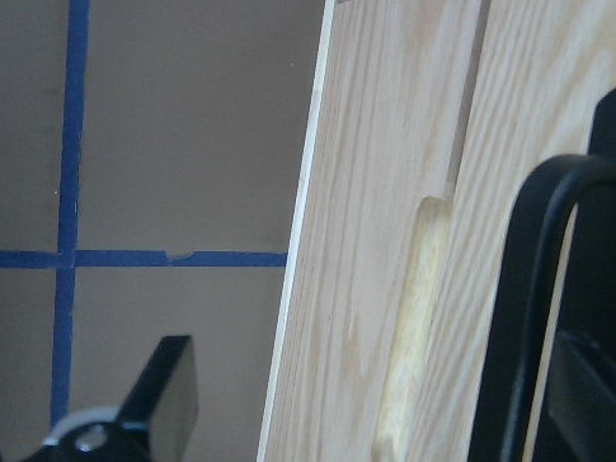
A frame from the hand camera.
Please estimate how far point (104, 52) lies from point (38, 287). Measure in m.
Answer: Approx. 0.134 m
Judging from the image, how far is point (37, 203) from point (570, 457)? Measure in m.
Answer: Approx. 0.285 m
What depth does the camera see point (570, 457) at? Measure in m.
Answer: Approx. 0.154 m
